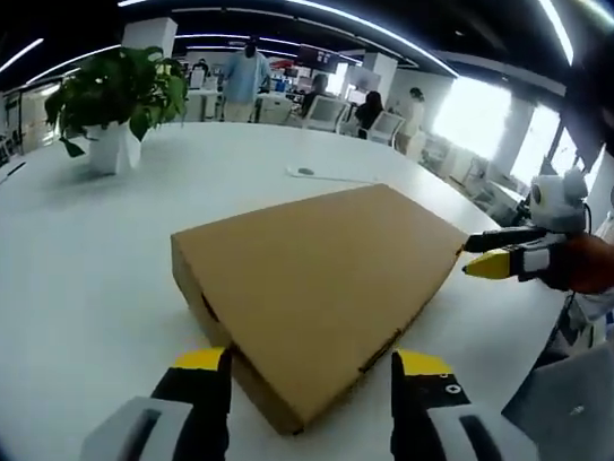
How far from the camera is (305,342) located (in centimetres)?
10.8

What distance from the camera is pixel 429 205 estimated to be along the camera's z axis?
1.959 ft

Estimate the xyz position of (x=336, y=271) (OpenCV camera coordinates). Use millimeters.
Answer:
(19, 27, 155)

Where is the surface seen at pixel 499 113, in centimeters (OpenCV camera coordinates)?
(347.1, -221.2, 288.2)

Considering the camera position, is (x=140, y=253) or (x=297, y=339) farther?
(x=140, y=253)

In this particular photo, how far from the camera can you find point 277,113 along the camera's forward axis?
2.73 m

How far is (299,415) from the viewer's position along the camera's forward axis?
0.252ft

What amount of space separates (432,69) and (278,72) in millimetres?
3665

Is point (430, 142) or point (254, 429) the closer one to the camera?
point (254, 429)

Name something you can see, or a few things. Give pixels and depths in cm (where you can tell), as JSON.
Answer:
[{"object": "white table", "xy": [65, 276]}, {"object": "closed brown cardboard shoe box", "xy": [319, 276], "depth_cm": 14.8}, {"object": "potted green plant", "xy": [115, 95]}]

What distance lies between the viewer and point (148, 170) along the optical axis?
1.460 feet

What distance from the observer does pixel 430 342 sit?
0.23 m

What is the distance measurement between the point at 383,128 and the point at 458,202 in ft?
7.58

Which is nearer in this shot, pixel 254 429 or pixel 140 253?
pixel 254 429

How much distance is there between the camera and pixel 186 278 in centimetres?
14.1

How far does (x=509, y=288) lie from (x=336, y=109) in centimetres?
253.3

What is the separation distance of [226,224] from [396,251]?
0.14 metres

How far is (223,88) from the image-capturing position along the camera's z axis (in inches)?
90.84
